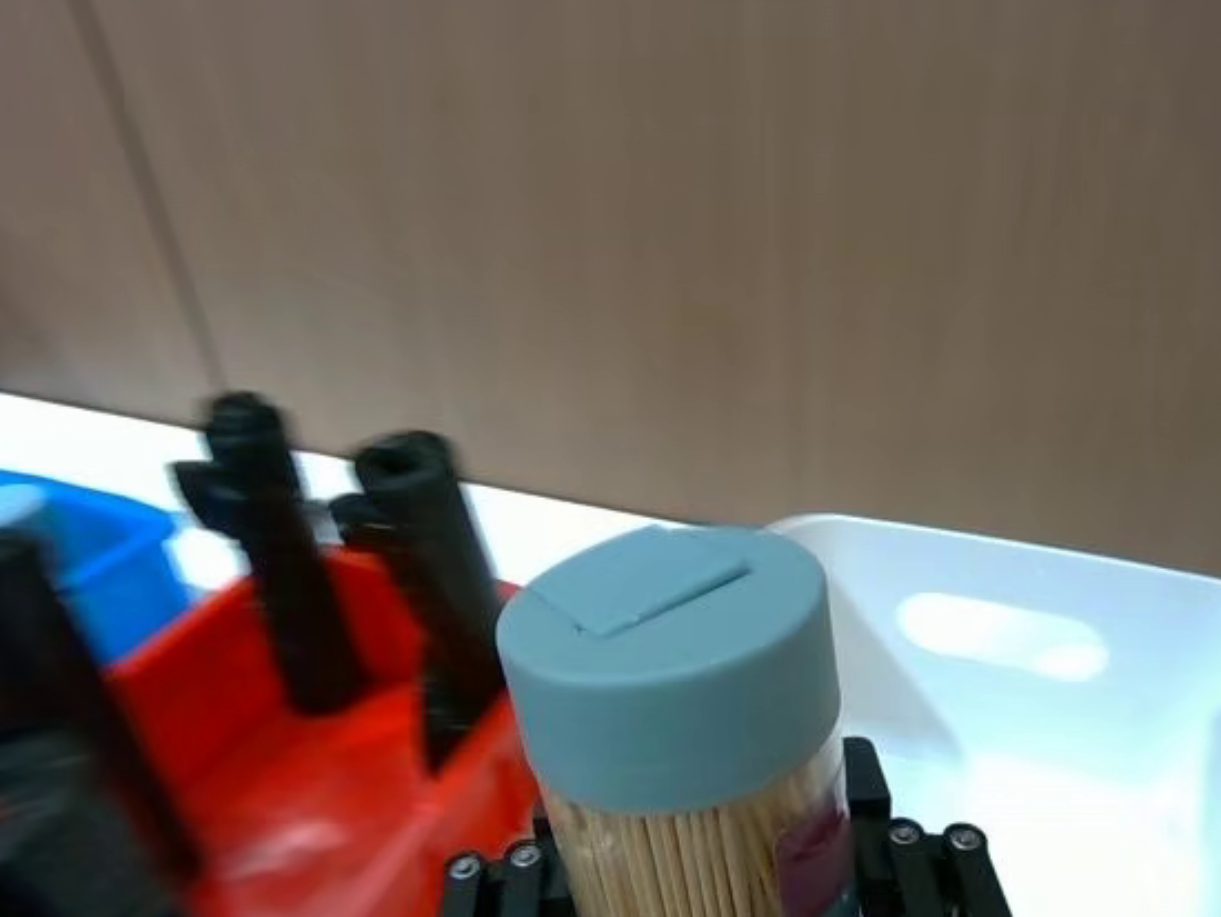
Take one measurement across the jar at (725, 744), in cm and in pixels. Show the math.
True span ≈ 4.1 cm
Endpoints: (530, 762), (838, 735)
Span in pixels = √((838 - 530)² + (762 - 735)²) = 309 px
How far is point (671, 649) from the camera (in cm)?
10.7
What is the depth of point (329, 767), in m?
0.402
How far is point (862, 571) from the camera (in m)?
0.359
